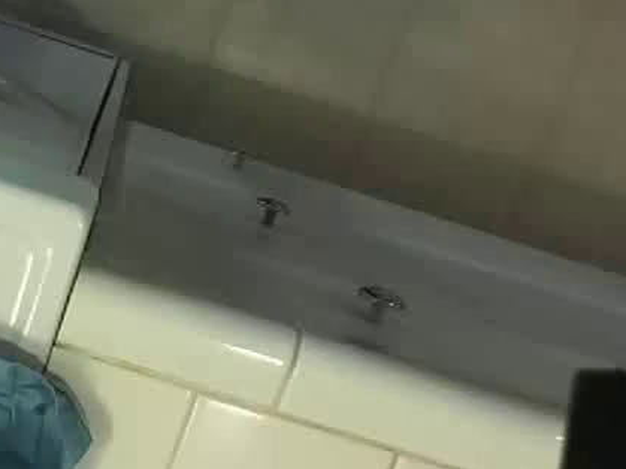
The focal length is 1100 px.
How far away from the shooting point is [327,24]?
62.19 inches

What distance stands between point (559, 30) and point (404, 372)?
3.713 feet

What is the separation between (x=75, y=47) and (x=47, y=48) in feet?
0.213

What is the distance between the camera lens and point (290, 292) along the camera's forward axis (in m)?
0.672

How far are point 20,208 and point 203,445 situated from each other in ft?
0.532

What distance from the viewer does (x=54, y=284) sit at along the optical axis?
0.555 metres

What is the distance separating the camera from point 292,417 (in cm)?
59.0

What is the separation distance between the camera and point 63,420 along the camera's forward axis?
560mm

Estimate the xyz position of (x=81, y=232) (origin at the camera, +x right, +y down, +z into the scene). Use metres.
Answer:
(-0.117, -0.001, 0.550)

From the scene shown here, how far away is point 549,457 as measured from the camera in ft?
1.998

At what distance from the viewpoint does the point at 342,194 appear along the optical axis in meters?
1.464

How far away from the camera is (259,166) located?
1452 millimetres

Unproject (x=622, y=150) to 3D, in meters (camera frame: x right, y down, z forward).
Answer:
(0.424, -0.117, 1.693)

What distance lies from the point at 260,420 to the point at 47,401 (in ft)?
0.376

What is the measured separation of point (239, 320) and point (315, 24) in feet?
3.453

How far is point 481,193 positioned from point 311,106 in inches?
11.02

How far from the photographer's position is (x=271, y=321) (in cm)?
58.7

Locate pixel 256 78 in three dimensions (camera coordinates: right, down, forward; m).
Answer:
(-0.083, -0.221, 1.585)
